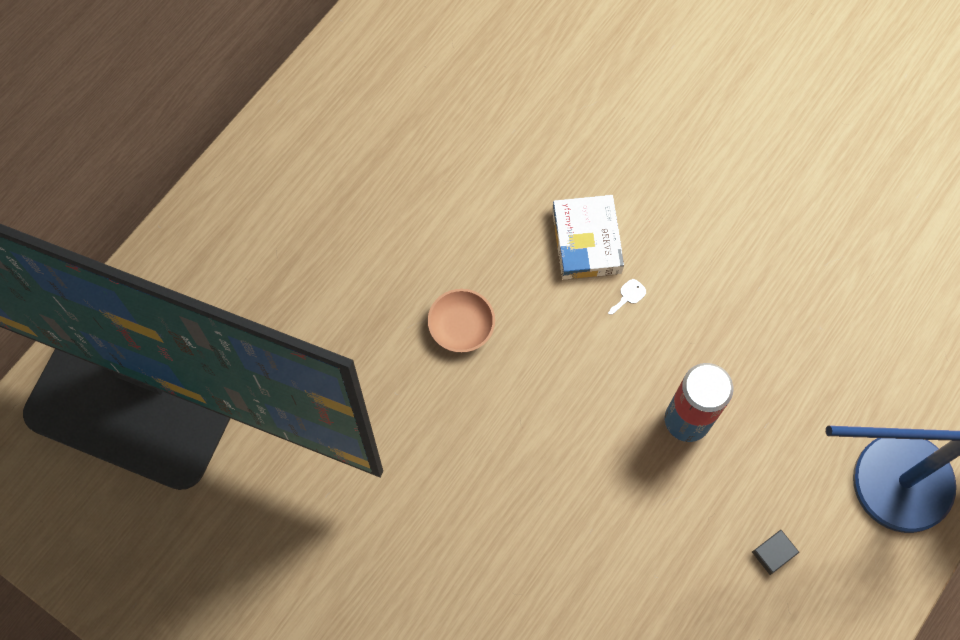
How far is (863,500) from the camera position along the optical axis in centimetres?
139.5

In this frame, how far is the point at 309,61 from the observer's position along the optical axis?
1.589m

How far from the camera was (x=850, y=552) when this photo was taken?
138.8 cm

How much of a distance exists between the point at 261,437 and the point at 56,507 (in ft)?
0.770

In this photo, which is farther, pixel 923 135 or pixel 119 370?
pixel 923 135

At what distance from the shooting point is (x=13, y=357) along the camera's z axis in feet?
7.015

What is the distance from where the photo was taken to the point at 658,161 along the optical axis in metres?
1.546

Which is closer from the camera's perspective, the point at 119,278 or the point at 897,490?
the point at 119,278

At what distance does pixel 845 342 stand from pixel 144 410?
0.806 meters

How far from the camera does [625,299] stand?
1482 millimetres

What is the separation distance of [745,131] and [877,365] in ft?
1.080

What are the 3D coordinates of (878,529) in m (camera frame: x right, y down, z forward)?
(0.439, 0.231, 1.397)

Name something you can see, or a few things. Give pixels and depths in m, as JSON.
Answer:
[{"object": "block", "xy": [775, 552], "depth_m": 1.371}, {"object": "box", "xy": [587, 237], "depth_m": 1.482}]

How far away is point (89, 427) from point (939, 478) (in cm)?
94.7

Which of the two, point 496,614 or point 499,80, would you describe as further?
point 499,80

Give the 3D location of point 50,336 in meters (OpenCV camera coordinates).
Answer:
(-0.444, 0.017, 1.310)

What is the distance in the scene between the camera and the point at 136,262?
1495 mm

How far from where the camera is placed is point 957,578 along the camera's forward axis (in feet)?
6.658
